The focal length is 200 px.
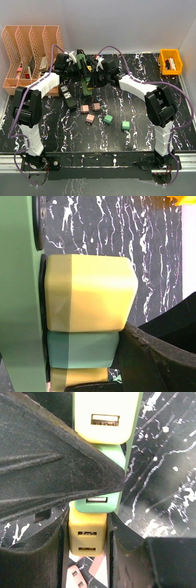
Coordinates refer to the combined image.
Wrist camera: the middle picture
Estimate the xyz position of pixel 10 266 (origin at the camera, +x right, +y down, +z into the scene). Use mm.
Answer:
(-36, -11, 79)

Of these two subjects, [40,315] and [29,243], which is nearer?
[29,243]

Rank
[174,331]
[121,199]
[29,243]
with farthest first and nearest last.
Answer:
[121,199] > [174,331] > [29,243]

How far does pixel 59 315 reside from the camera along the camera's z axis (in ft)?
0.334

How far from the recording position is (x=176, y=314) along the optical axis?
0.162 metres

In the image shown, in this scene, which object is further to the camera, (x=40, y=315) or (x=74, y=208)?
(x=74, y=208)

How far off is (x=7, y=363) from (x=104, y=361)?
0.201 ft

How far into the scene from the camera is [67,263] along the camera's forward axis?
9.6 centimetres

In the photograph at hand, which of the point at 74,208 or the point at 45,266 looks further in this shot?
the point at 74,208

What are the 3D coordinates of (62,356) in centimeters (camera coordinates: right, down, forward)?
(-2.2, 3.8, 12.2)

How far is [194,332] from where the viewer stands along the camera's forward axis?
0.156m

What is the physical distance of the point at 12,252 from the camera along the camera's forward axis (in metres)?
0.075

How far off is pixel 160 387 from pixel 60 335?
5.7 cm

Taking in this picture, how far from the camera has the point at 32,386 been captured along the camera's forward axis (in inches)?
5.34

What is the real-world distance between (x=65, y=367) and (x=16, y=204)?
0.102m

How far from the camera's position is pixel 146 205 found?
46.5 centimetres

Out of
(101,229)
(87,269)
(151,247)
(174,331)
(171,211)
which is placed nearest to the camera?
(87,269)

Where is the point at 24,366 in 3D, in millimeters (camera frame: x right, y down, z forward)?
(-46, 46, 121)

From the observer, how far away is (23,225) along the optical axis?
0.230ft

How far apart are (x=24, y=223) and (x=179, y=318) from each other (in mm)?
130

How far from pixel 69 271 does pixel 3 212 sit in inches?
1.50

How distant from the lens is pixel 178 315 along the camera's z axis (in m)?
0.160
